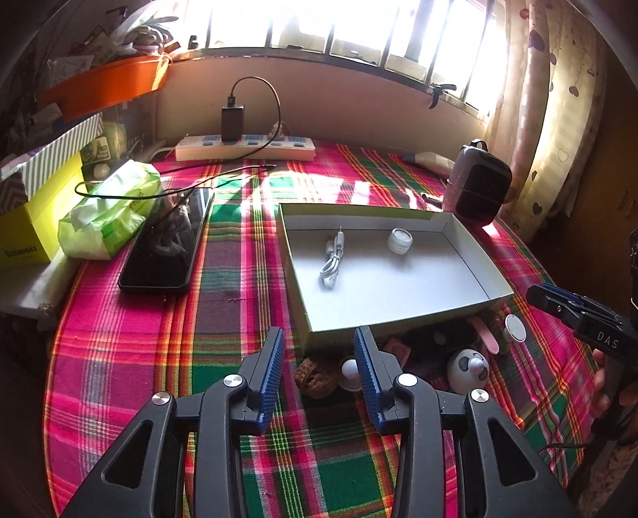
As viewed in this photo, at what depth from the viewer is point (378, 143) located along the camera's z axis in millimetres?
571

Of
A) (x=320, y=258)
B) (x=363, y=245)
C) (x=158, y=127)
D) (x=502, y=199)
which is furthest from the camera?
(x=158, y=127)

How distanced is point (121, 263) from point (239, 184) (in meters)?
0.194

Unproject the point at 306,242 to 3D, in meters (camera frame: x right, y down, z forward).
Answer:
(-0.012, -0.030, 0.254)

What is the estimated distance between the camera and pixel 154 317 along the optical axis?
0.164 m

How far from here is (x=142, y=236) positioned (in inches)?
8.05

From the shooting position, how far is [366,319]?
0.659ft

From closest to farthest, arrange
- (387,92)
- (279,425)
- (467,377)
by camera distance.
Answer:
(279,425)
(467,377)
(387,92)

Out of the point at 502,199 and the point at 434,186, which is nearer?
the point at 502,199

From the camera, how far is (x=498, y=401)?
0.160m

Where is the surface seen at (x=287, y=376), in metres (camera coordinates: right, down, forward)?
(-0.022, 0.073, 0.158)

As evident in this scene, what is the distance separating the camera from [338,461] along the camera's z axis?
4.81 inches

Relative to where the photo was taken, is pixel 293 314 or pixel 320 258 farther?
pixel 320 258

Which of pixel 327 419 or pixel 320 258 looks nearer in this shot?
pixel 327 419

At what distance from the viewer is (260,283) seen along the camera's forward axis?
20.9cm

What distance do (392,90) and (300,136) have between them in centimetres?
26.5

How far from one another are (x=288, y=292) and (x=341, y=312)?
4.8cm

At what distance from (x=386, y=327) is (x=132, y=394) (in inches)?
7.47

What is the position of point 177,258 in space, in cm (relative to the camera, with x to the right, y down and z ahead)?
(-12.9, -1.1, 19.7)

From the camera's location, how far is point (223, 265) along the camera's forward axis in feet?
0.709

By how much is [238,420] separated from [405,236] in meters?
0.252

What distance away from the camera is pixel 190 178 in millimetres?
317
